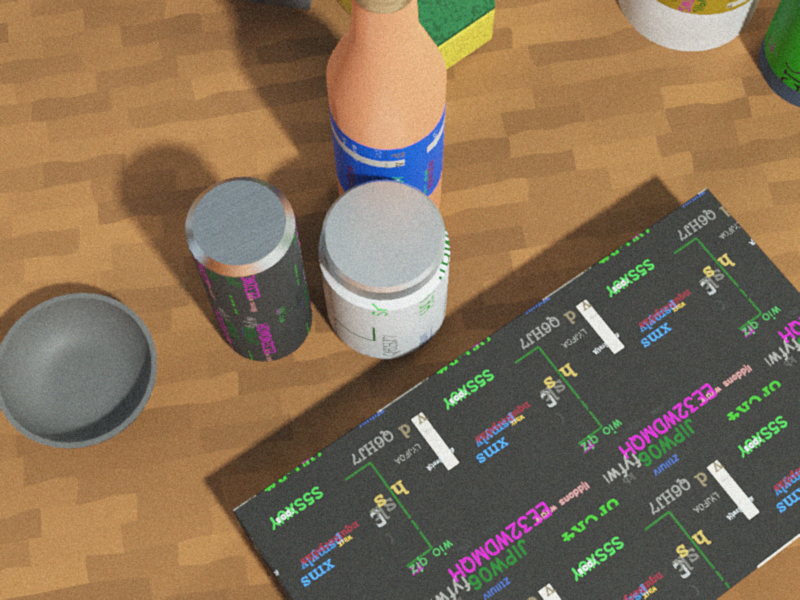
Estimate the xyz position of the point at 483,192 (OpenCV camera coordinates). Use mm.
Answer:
(50, -64, 800)

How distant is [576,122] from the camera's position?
0.817 m

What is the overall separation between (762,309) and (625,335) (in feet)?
0.246

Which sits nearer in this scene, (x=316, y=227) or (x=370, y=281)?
(x=370, y=281)

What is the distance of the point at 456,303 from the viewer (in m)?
0.775

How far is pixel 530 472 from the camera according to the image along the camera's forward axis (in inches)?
27.00

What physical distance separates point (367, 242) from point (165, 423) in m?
0.166

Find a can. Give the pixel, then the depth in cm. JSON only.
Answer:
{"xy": [251, 266], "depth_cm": 64.0}

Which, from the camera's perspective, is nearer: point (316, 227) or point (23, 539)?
point (23, 539)

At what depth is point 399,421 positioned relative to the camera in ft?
2.283

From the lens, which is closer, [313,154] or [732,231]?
[732,231]

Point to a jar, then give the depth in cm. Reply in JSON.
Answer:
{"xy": [384, 268], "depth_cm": 67.4}

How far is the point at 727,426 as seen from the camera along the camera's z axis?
27.32 inches

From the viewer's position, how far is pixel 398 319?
701 mm

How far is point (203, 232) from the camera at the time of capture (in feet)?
2.117

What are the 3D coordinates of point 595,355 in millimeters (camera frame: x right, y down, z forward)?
(103, 29, 708)

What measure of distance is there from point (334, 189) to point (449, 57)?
108 mm

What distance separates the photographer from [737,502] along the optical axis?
67.9 centimetres

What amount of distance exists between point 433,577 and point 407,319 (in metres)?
0.133
